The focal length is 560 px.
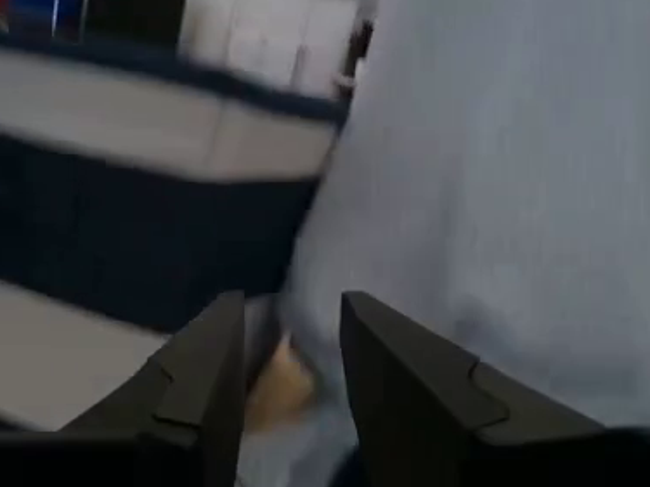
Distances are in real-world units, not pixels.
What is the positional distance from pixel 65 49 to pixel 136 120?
3.5 centimetres

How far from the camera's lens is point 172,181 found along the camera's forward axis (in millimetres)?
188

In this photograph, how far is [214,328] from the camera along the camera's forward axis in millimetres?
86

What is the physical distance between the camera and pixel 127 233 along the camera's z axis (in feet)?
0.64

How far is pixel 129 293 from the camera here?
20.4 cm

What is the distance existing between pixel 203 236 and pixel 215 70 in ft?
0.19

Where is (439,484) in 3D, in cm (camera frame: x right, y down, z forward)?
(1.3, 2.9, 7.1)

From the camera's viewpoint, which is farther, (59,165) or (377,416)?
(59,165)

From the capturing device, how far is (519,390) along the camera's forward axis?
7.2 cm

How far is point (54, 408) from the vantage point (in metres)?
0.23

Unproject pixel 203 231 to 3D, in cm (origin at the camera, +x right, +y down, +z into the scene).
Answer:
(-4.4, -0.4, 19.6)

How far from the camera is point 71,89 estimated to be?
0.600 feet

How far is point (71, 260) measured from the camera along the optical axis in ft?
0.67

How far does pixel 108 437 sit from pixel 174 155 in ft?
0.53

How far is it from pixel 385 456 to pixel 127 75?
0.483ft

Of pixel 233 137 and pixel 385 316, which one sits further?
pixel 233 137

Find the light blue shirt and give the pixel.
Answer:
(505,184)
